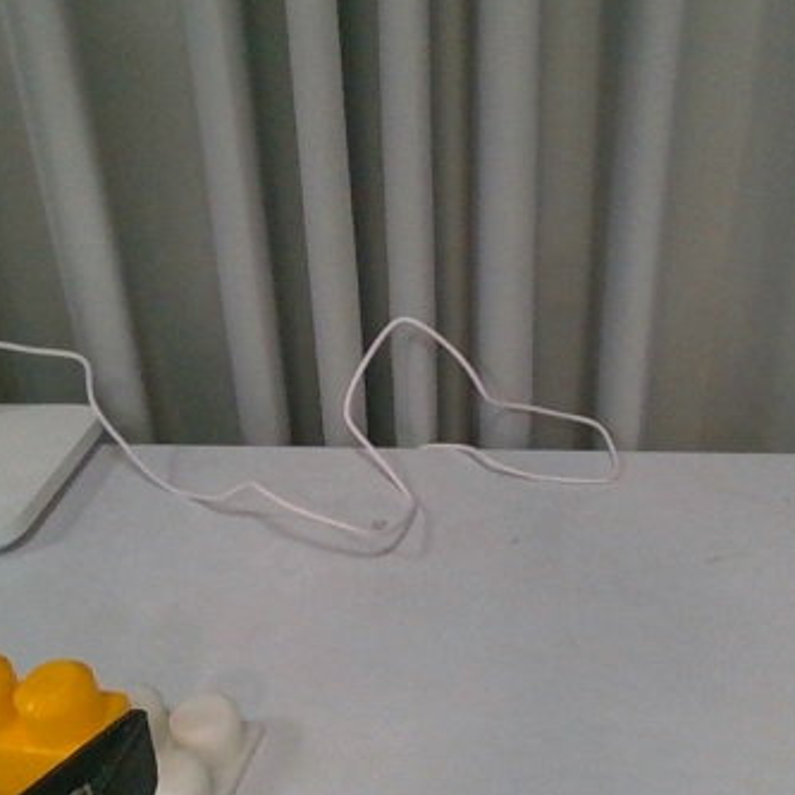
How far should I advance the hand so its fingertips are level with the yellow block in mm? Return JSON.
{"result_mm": 155}
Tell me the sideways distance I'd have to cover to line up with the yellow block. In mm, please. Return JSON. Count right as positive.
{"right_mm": -152}
